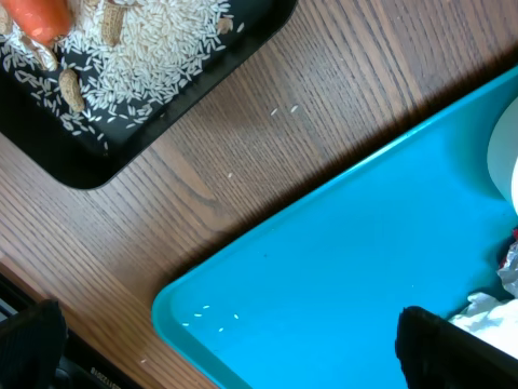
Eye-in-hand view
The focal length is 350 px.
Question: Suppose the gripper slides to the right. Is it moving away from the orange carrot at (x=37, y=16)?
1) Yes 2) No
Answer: 1)

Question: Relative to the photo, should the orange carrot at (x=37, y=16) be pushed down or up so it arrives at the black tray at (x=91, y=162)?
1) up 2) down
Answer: 2)

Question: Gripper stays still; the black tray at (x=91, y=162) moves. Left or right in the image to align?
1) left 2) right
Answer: 2)

